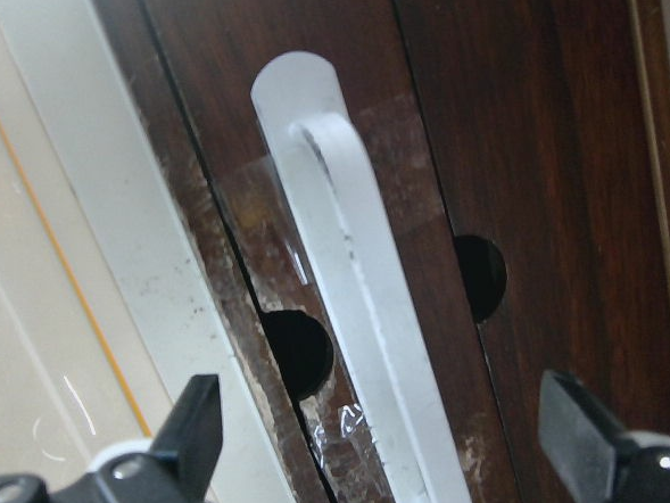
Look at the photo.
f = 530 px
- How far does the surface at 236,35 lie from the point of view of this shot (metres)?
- 0.168 metres
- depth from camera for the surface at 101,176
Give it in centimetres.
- 17.1 centimetres
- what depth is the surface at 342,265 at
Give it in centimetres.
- 17.7 centimetres
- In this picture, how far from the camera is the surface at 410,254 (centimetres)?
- 20.2 centimetres
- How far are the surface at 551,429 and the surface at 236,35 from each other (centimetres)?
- 14.7 centimetres
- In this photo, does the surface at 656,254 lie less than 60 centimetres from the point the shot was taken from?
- yes
